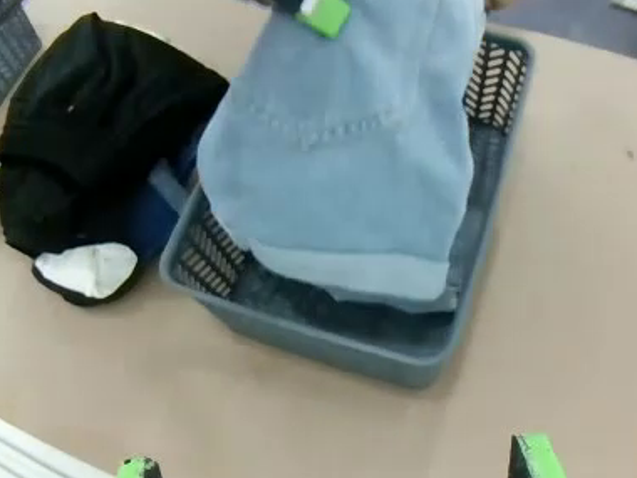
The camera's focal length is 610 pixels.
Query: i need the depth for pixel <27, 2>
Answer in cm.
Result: 84.2
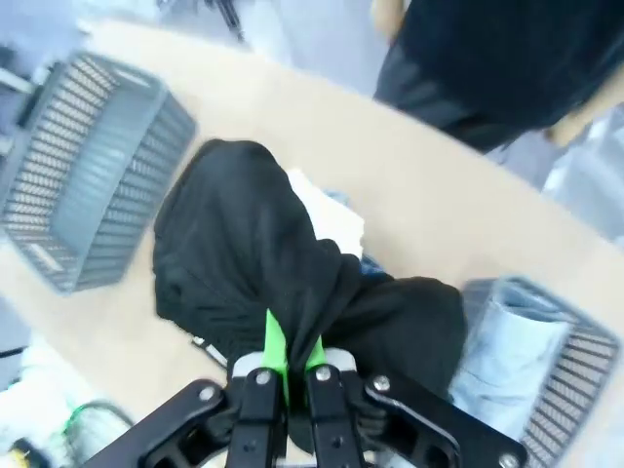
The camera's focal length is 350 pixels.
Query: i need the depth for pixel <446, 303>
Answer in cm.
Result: 15.5
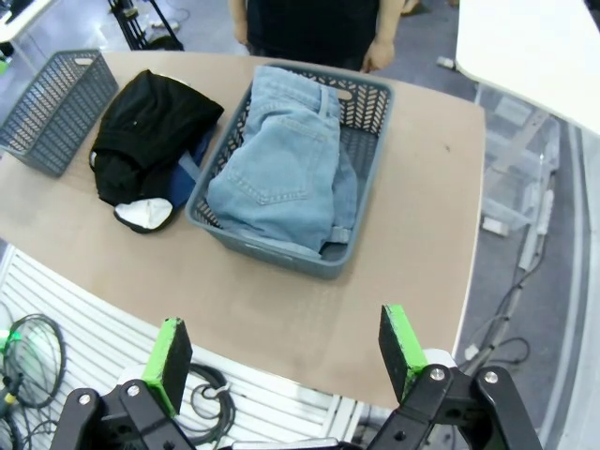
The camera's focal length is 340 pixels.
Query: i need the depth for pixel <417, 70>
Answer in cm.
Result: 179.8
